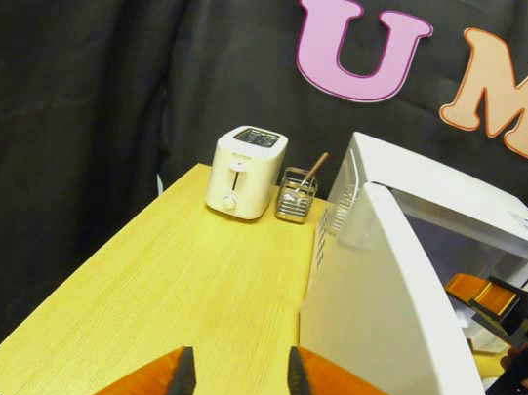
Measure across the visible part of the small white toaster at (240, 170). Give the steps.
Physical span ~ 12.5 cm
Opposite edges: (212, 162), (275, 180)
Span in the image = sqrt((275 - 212)**2 + (180 - 162)**2) = 66 px
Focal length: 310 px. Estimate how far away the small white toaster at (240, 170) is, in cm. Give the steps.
Distance = focal length * physical span / span in the image = 310 * 12.5 / 66 = 58.7 cm
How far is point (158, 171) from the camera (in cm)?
88.0
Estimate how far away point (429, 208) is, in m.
0.319
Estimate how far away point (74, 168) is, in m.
0.514
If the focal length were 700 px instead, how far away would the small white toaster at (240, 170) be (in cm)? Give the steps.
Distance = focal length * physical span / span in the image = 700 * 12.5 / 66 = 132.6 cm
